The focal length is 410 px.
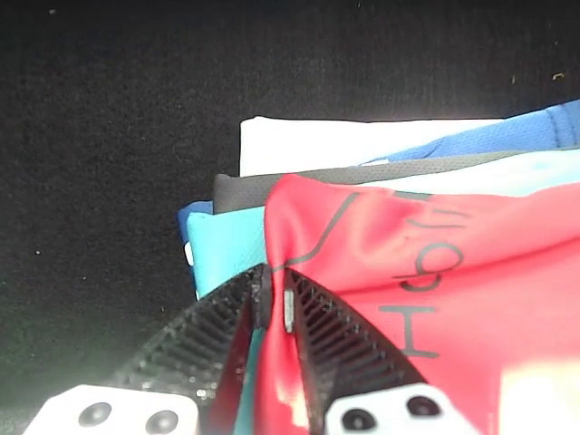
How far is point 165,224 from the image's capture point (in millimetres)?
187

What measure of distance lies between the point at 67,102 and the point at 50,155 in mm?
25

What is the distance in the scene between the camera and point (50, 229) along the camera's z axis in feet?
0.612

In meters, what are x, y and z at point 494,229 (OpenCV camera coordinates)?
(0.071, 0.006, 0.140)

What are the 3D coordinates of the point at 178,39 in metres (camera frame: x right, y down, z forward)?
(-0.048, -0.077, 0.182)

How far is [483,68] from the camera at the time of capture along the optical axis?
0.603 feet

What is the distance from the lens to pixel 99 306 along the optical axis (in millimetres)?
189

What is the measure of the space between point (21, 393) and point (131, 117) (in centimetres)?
13.8

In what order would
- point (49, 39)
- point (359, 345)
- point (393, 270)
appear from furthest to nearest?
point (49, 39), point (393, 270), point (359, 345)

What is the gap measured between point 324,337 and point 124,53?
153 mm

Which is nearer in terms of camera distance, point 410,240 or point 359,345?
point 359,345

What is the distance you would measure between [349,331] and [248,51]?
133 mm

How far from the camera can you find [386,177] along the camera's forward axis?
15.4 centimetres

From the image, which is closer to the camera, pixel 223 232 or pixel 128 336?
pixel 223 232

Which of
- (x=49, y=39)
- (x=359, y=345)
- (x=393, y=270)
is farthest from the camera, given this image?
(x=49, y=39)

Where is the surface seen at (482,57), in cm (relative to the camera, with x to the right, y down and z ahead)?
(8.7, -6.9, 18.4)

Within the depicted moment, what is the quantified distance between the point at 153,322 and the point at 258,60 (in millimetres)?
128

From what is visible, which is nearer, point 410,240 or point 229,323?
point 229,323

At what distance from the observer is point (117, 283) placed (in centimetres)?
18.8

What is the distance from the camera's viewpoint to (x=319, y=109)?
0.184 meters

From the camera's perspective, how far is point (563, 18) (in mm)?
183

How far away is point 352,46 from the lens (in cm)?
18.3

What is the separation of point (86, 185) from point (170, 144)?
4.2 cm
